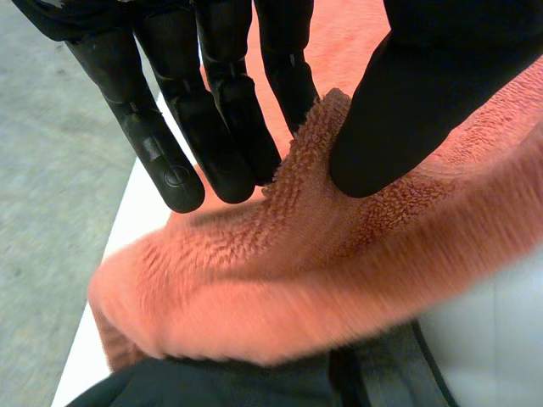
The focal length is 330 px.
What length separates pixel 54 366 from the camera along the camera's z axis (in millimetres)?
479

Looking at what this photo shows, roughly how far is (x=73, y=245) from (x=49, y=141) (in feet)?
0.54

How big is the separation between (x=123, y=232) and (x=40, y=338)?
0.609ft

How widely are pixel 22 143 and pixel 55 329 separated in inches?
10.85

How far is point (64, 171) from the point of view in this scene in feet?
1.68

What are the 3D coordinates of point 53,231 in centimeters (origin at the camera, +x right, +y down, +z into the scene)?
(-32.8, 3.7, 49.6)

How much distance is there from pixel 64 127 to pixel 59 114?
0.067ft

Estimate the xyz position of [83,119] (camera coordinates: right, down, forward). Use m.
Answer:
(-0.307, -0.141, 0.538)

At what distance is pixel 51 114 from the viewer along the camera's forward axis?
50.7cm

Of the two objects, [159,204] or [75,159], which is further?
[75,159]

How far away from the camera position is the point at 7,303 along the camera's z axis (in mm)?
450

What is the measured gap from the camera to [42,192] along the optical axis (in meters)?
0.49

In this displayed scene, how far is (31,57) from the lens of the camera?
0.50 metres

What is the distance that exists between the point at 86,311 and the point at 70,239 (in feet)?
0.37

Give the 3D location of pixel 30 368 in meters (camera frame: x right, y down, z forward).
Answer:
(-0.338, 0.226, 0.460)

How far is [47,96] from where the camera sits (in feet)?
1.66

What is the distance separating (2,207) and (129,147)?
0.678 ft

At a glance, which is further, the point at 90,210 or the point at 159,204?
the point at 90,210

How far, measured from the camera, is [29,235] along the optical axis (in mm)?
474

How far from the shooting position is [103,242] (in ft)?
1.78
